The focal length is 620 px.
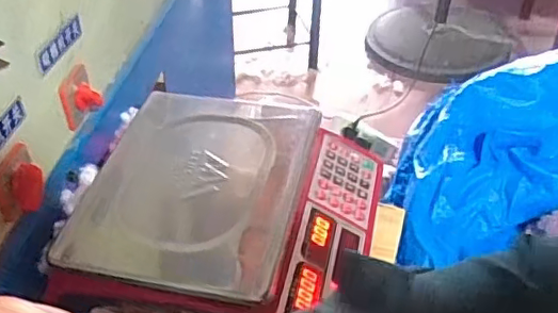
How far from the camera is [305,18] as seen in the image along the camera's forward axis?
1.904 metres

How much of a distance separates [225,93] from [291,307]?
111.8cm

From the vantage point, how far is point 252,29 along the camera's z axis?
1980 mm

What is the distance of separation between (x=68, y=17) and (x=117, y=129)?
17.2 cm

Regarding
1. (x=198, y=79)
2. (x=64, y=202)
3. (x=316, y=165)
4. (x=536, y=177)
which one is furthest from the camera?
(x=198, y=79)

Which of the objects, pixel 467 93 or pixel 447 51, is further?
pixel 447 51

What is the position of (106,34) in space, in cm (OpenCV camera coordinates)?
(-22.3, -15.8, 78.1)

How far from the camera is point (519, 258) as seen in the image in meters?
0.305

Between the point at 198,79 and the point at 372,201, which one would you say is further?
the point at 198,79

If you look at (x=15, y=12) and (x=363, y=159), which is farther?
(x=363, y=159)

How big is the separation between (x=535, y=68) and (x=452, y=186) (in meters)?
0.331

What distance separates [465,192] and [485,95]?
0.705 ft

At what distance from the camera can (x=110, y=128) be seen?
0.789 meters

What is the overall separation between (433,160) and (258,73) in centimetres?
75.1

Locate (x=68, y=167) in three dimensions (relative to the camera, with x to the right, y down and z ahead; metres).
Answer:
(-0.241, 0.013, 0.692)

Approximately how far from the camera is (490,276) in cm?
30.3

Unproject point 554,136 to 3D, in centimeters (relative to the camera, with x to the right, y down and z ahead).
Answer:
(54.9, -4.0, 126.8)

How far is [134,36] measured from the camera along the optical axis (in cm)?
88.9

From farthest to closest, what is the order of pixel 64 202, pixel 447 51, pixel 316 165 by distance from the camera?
pixel 447 51 → pixel 316 165 → pixel 64 202

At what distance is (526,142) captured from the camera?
1259 mm

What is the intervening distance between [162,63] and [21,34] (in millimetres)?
913

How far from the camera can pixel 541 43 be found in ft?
6.526

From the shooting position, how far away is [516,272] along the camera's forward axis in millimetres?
300
